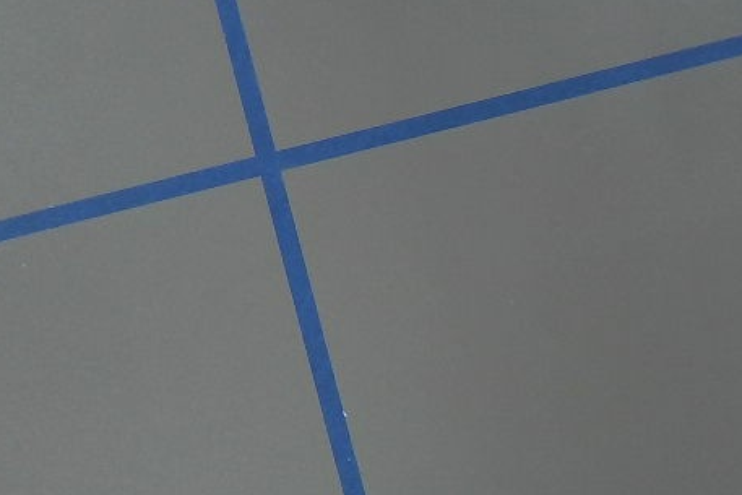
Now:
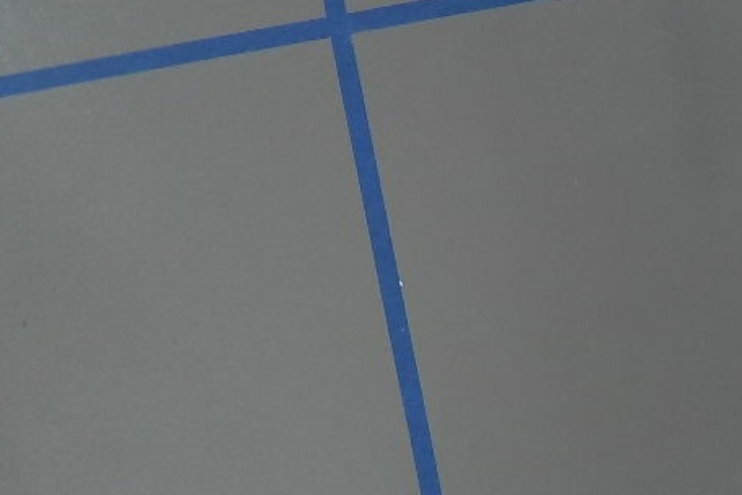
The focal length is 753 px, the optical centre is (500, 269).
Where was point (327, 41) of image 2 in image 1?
[257, 180]
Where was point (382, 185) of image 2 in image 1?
[320, 318]
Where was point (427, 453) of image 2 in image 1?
out of view
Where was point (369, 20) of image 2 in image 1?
[299, 156]
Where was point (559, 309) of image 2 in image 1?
[504, 427]
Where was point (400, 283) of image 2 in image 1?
[343, 413]
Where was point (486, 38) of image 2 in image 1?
[414, 166]
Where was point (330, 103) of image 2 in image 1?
[264, 240]
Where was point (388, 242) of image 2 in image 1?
[330, 374]
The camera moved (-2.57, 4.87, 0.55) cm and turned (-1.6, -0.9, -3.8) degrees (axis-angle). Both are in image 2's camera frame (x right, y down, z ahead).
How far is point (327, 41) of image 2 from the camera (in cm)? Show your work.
Same point in image 1: (257, 180)
Lens distortion: small
Corrected for the turn = (257, 180) rotated by (1.6, 0.9, 3.8) degrees = (276, 144)
Shift in y = 144 − 41 = 103 px
Pixels from centre = 144 − 269 = -125 px
Depth = (focal length × move down − pixels from centre × move ahead) / shift = (753 × 4.87 − (-125) × 0.55) / 103 = (3667.11 − (-68.75)) / 103 = 3735.86 / 103 = 36.3 cm
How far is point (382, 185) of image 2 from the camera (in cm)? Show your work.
Same point in image 1: (320, 318)
Lens distortion: small
Corrected for the turn = (320, 318) rotated by (1.6, 0.9, 3.8) degrees = (331, 285)
Shift in y = 285 − 185 = 100 px
Pixels from centre = 285 − 269 = 16 px
Depth = (focal length × move down − pixels from centre × move ahead) / shift = (753 × 4.87 − 16 × 0.55) / 100 = (3667.11 − 8.8) / 100 = 3658.31 / 100 = 36.6 cm
